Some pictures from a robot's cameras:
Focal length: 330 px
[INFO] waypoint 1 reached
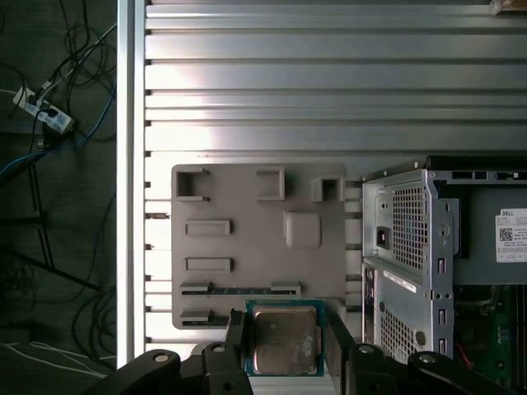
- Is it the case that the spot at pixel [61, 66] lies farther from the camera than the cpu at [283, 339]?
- Yes
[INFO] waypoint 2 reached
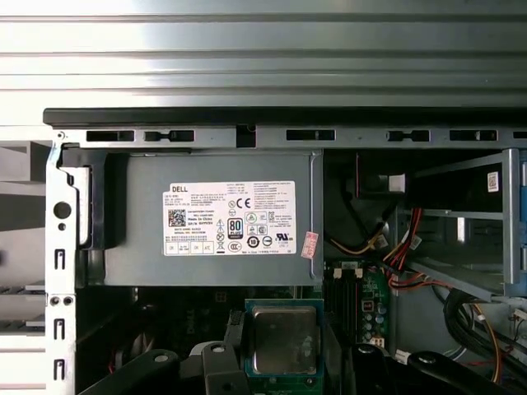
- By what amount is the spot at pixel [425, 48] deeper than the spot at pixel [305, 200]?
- Around 15.9 cm deeper.
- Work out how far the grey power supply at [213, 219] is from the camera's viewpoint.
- 19.0 cm or so.
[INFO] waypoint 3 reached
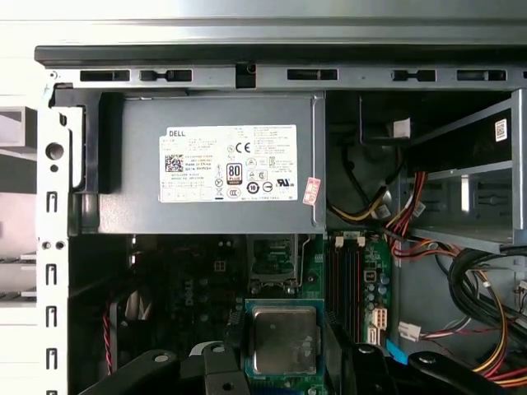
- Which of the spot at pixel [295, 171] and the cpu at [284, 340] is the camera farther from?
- It would be the spot at pixel [295, 171].
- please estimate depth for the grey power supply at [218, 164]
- I'd say 18.4 cm.
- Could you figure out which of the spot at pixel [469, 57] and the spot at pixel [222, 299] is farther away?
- The spot at pixel [222, 299] is further.
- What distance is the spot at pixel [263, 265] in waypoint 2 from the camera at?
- About 19.0 cm from the camera.
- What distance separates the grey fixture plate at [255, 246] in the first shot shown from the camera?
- Estimated at 40.9 cm.
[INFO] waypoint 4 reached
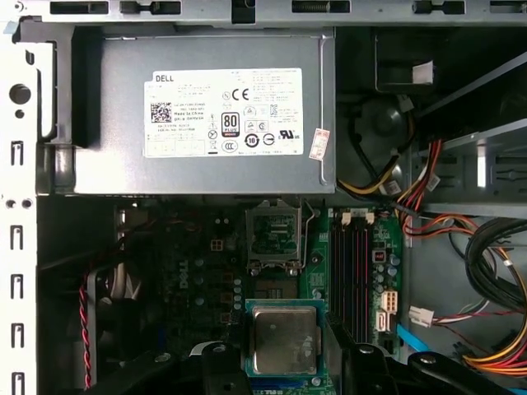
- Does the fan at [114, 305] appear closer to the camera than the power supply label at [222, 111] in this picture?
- No
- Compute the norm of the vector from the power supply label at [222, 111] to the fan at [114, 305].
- It comes to 13.4 cm.
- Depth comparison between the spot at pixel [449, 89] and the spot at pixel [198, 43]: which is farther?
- The more distant is the spot at pixel [449, 89].
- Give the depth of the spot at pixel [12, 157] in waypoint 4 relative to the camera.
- Its depth is about 14.5 cm.
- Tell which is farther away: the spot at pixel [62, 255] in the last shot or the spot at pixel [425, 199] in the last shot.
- The spot at pixel [425, 199] in the last shot.
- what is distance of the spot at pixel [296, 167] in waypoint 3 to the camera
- The spot at pixel [296, 167] in waypoint 3 sits about 18.4 cm away.
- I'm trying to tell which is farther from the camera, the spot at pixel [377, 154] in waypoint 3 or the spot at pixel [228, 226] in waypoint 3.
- The spot at pixel [377, 154] in waypoint 3 is further away.
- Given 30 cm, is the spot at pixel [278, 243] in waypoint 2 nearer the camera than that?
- Yes
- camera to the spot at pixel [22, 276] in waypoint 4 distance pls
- The camera is 14.5 cm from the spot at pixel [22, 276] in waypoint 4.
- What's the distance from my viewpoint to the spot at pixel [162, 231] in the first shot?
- I'd estimate 41.8 cm.
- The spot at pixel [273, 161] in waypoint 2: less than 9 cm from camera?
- No
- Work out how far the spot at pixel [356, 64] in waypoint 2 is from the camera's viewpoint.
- It's roughly 34.9 cm from the lens.
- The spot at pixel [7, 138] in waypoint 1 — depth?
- It's about 122.0 cm away.
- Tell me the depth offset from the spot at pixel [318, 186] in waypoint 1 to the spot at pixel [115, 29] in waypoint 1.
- Around 88.9 cm, I think.
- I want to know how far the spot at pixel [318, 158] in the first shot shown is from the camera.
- Roughly 41.7 cm.
